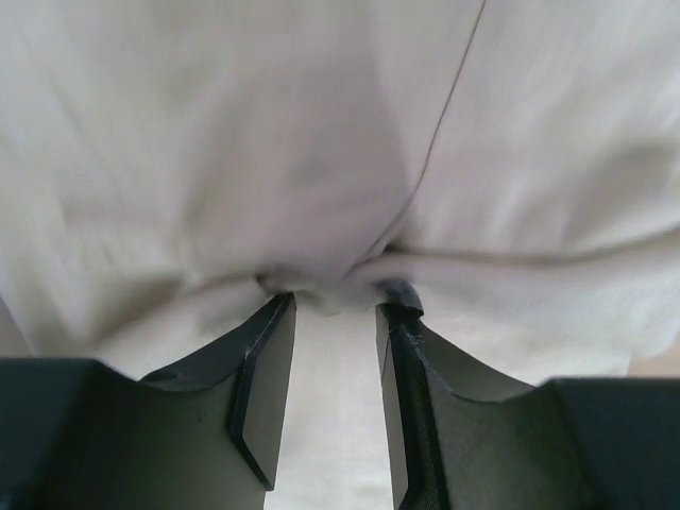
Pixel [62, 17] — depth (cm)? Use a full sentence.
Pixel [62, 17] is at a depth of 11.1 centimetres.
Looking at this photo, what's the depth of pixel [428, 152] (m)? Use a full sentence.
Seen from the camera, pixel [428, 152] lies at a depth of 0.130 metres.
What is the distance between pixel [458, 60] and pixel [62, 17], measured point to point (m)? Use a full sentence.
The direct distance between pixel [458, 60] and pixel [62, 17] works out to 0.109 metres.
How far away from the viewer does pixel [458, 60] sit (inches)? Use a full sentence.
The range from the camera to pixel [458, 60] is 4.6 inches.
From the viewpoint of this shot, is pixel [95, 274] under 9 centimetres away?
Nope.
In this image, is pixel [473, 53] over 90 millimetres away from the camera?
Yep.
